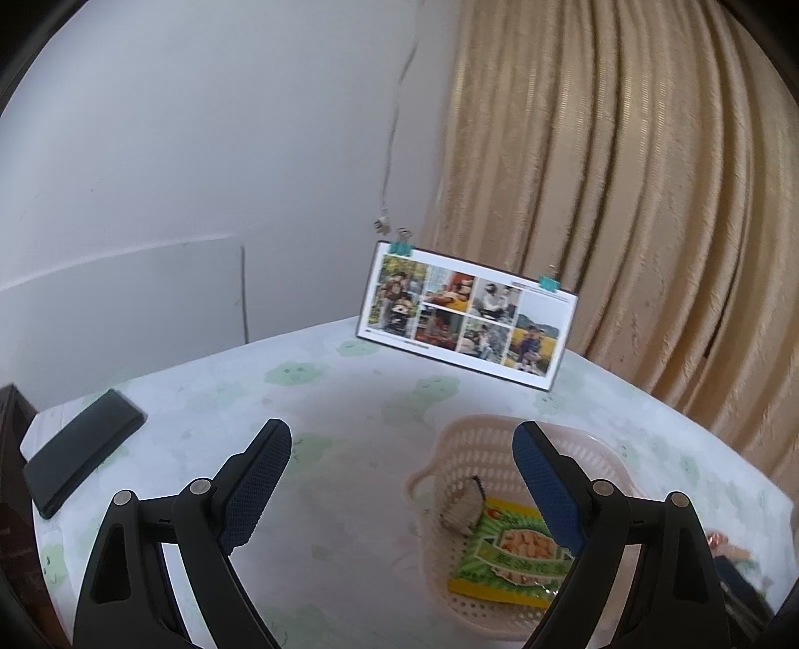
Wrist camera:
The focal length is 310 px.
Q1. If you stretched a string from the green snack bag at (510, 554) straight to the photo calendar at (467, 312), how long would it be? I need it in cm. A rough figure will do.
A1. That's roughly 31 centimeters.

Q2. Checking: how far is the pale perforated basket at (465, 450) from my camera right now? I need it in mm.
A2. It's 223 millimeters away.

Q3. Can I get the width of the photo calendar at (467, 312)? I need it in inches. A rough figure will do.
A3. I'd say 6 inches.

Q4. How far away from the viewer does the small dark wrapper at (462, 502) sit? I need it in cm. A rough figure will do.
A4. Maybe 20 centimeters.

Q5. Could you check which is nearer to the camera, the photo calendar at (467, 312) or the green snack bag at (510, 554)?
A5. The green snack bag is in front.

